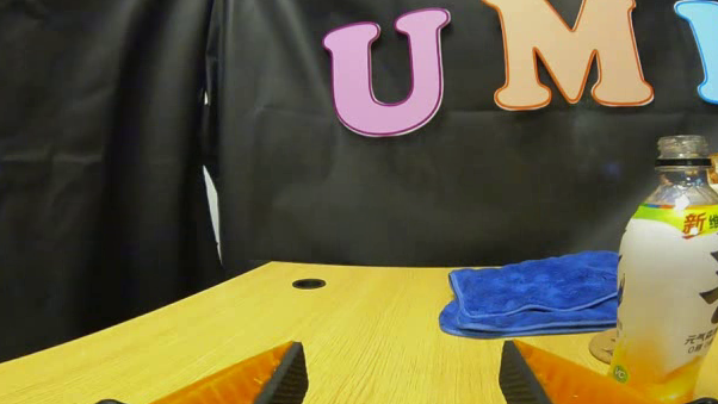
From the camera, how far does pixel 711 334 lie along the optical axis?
120 mm

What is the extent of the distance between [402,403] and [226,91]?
772 mm

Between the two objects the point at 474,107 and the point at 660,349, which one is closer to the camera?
the point at 660,349

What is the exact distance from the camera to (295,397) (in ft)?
0.429

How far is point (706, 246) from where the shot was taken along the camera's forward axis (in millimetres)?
118

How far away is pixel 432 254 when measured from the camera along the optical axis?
0.778m

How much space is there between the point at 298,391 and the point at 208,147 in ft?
2.555

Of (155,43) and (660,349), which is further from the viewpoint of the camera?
(155,43)

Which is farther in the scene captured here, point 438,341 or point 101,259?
point 101,259

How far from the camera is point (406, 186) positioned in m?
0.787

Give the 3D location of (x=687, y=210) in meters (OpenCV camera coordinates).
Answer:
(0.151, 0.007, 0.129)

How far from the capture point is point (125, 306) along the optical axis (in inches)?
25.89

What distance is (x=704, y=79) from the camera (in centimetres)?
54.8

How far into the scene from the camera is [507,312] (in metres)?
0.373

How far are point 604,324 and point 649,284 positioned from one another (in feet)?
0.756

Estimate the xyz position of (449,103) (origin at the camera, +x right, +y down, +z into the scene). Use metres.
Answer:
(0.181, -0.229, 0.737)

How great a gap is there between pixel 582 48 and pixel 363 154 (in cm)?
54.5

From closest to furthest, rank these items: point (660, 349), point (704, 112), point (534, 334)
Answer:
point (660, 349)
point (534, 334)
point (704, 112)

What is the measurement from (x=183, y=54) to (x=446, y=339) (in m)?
0.823

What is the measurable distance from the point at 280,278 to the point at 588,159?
2.096 feet

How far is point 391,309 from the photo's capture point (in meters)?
0.468

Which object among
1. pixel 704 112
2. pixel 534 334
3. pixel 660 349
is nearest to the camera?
pixel 660 349

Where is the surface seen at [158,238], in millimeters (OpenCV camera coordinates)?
(-418, 91, 713)
